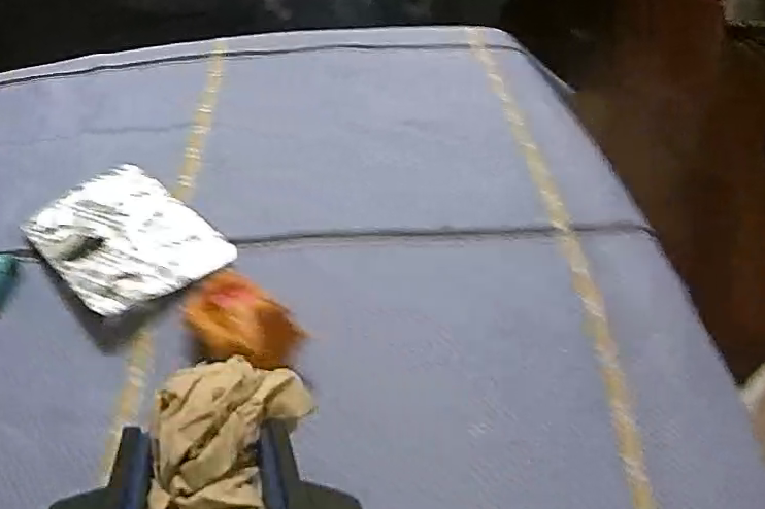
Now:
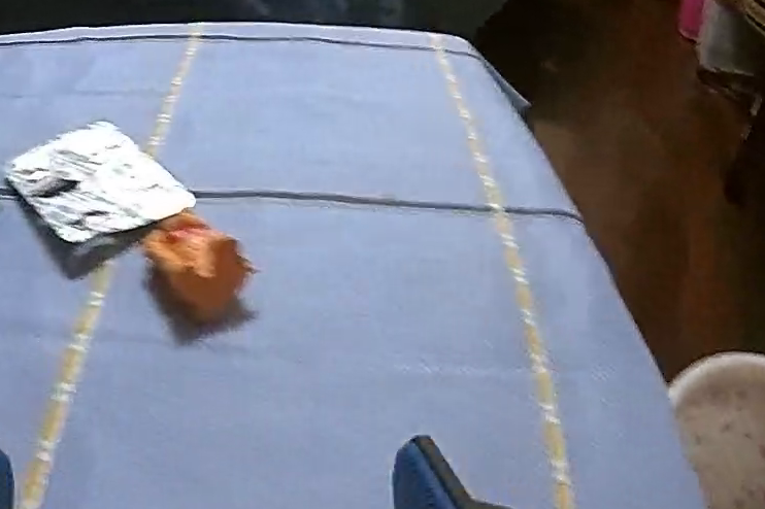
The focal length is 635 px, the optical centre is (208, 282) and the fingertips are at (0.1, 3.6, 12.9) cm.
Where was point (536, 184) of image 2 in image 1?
[601, 194]
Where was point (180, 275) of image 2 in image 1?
[225, 349]
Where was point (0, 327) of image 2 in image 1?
[35, 414]
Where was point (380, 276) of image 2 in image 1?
[444, 324]
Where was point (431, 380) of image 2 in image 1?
[508, 445]
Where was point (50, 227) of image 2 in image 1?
[78, 296]
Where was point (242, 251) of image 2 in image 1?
[290, 315]
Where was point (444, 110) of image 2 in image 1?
[493, 116]
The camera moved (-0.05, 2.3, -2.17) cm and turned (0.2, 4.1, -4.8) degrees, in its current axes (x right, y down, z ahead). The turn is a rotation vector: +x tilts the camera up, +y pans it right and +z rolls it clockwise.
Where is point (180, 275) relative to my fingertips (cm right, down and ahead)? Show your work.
In image 1: (225, 349)
Lens distortion: small
With the camera's turn undone = (225, 349) rotated by (-0.2, -4.1, 4.8) degrees = (174, 351)
Disparity in y = 351 - 275 = 76 px
Pixels from centre = 351 - 282 = 69 px
Depth = (focal length * move down - pixels from centre * move ahead) / disparity = (635 * 2.3 - 69 * (-2.17)) / 76 = (1460.5 - (-149.73)) / 76 = 1610.23 / 76 = 21.2 cm
Right of the camera = (x - centre x) * depth / focal length = (180 - 208) * 21.2 / 635 = -0.9 cm
Down from the camera = (y - centre y) * depth / focal length = (275 - 282) * 21.2 / 635 = -0.2 cm
Offset = (right, down, depth) - fingertips = (-0.9, -0.2, 21.2) - (0.1, 3.6, 12.9) = (-1.0, -3.8, 8.3) cm
Between the fingers? no
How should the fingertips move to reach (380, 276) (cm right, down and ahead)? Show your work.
In image 1: (444, 324)
Lens distortion: small
With the camera's turn undone = (444, 324) rotated by (-0.2, -4.1, 4.8) degrees = (389, 343)
Disparity in y = 343 - 276 = 67 px
Pixels from centre = 343 - 282 = 61 px
Depth = (focal length * move down - pixels from centre * move ahead) / disparity = (635 * 2.3 - 61 * (-2.17)) / 67 = (1460.5 - (-132.37)) / 67 = 1592.87 / 67 = 23.8 cm
Right of the camera ≈ 6.6 cm
Down from the camera ≈ -0.2 cm
Offset = (right, down, depth) - fingertips = (6.6, -0.2, 23.8) - (0.1, 3.6, 12.9) = (6.5, -3.8, 10.9) cm
Between the fingers? no
